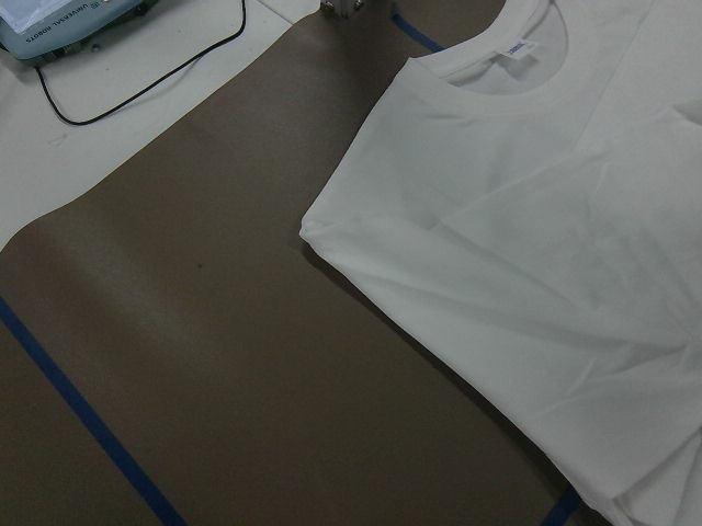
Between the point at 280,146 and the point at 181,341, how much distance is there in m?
0.172

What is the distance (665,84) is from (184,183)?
1.317ft

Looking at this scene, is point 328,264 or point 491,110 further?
point 491,110

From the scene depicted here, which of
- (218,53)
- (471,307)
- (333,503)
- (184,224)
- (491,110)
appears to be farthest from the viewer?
(218,53)

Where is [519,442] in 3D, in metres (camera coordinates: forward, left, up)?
(0.319, -0.105, -0.110)

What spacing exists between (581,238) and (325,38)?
0.278m

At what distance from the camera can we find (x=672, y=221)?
0.371 metres

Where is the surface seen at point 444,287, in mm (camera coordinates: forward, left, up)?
(360, -66, -15)

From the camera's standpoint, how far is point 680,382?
1.067ft

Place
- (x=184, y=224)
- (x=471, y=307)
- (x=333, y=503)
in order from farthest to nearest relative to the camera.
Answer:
(x=184, y=224) > (x=471, y=307) > (x=333, y=503)

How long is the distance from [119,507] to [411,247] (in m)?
0.256

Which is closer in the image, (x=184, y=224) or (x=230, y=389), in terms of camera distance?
(x=230, y=389)

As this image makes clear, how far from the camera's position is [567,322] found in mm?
345

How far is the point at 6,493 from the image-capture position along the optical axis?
0.320m

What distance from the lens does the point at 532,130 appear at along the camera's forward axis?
40.9cm

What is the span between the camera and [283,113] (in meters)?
0.428

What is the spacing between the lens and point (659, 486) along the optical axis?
303 mm

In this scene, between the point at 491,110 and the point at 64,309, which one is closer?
the point at 64,309

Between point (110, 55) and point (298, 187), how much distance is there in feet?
1.211

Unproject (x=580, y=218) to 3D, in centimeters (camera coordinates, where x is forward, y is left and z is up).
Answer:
(37.6, -16.9, 3.5)

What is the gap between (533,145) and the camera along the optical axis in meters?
0.404

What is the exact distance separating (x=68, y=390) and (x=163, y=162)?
18.6cm

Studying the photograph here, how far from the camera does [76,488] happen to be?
320 millimetres
